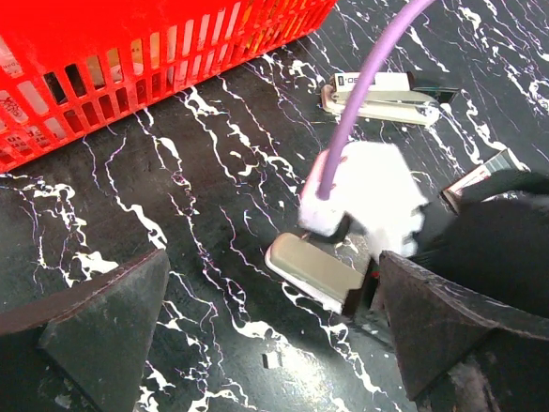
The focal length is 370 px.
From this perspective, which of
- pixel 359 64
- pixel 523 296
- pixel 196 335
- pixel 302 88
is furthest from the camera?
pixel 359 64

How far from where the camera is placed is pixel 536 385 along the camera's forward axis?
5.9 centimetres

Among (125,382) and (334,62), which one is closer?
(125,382)

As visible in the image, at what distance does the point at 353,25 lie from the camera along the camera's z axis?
1.560 ft

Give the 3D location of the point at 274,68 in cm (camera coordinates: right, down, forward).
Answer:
(0.0, -15.6, 42.0)

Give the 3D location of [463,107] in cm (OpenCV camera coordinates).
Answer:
(24.8, -12.9, 47.9)

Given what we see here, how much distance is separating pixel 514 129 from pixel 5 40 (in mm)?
554

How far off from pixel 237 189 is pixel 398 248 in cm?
19.2

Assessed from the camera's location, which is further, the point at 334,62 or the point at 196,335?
the point at 334,62

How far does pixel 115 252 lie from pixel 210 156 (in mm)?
126

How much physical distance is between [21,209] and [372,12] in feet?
1.551

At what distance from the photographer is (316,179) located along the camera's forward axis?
0.655 feet

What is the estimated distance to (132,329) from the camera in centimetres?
11.4

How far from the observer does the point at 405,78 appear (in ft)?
1.310

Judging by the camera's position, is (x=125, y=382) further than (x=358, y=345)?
No

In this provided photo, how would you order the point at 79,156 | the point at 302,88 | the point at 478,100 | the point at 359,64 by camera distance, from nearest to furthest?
1. the point at 79,156
2. the point at 302,88
3. the point at 359,64
4. the point at 478,100

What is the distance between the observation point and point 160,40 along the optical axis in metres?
0.275

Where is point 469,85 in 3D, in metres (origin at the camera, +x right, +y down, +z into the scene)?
(0.266, -0.164, 0.496)

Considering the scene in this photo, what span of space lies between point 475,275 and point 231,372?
0.243 metres

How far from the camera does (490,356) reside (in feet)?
0.235

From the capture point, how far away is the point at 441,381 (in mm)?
92

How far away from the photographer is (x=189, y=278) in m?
0.319

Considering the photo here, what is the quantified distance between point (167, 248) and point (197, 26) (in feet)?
0.604
